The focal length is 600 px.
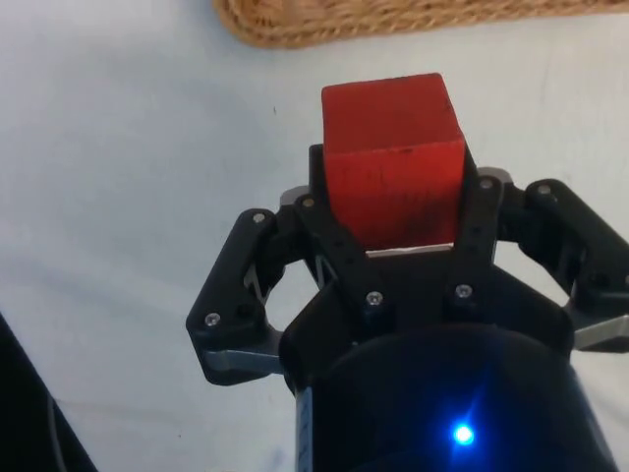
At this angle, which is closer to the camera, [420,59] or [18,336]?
[420,59]

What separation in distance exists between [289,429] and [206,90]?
0.45 meters

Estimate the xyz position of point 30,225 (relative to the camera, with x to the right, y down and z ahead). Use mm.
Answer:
(-249, -18, 526)

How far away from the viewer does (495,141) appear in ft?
1.61

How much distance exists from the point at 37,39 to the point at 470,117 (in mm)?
325

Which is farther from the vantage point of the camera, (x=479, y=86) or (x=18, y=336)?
(x=18, y=336)

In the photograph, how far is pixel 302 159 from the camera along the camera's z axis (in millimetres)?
495

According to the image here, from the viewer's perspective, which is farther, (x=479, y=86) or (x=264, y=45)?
(x=479, y=86)

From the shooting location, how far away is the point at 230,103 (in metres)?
0.46

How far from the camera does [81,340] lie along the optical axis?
0.62 m

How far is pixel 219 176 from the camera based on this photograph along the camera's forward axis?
0.50 metres

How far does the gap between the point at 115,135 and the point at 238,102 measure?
101 millimetres

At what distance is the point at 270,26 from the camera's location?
36.1 centimetres

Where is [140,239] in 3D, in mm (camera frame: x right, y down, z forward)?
(-159, -7, 540)

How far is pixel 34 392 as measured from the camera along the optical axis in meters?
0.79

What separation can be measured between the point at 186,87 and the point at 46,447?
0.66 m

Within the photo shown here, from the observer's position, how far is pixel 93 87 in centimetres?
44.7
